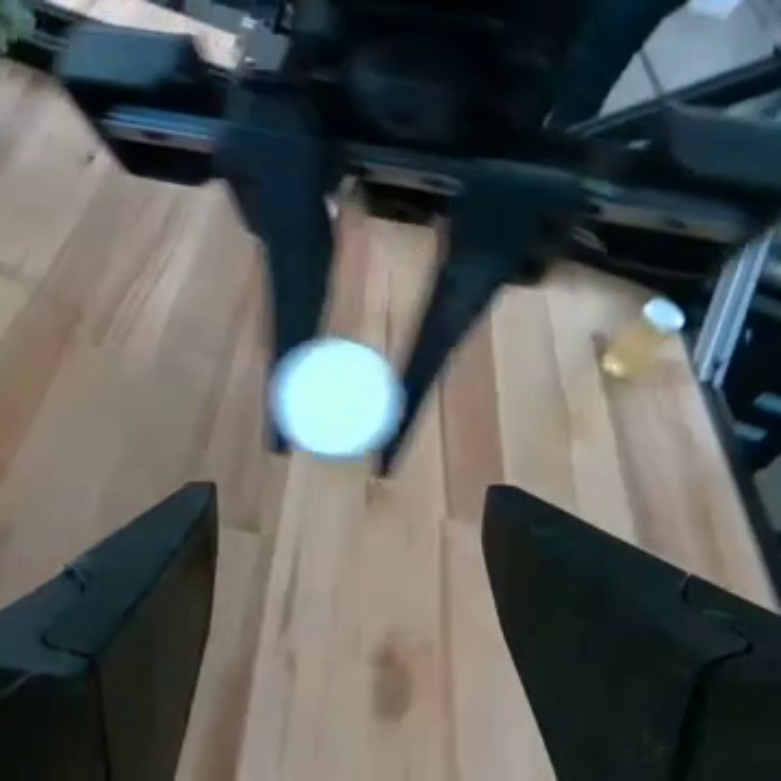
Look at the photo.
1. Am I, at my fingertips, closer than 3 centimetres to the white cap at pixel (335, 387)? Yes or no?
No
